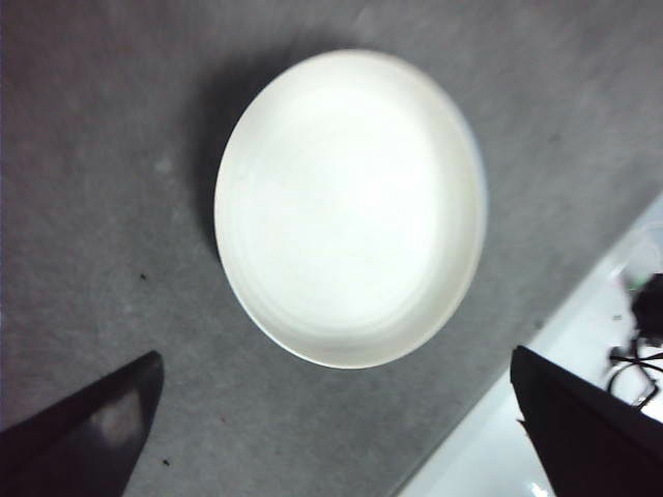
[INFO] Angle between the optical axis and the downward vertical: 22 deg
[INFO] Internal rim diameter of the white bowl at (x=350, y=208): 196 mm
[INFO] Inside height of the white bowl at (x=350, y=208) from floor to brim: 21 mm
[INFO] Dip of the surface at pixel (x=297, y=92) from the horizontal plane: 35 deg
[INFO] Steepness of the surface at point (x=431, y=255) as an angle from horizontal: 20 deg
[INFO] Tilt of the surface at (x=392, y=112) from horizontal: 18 deg
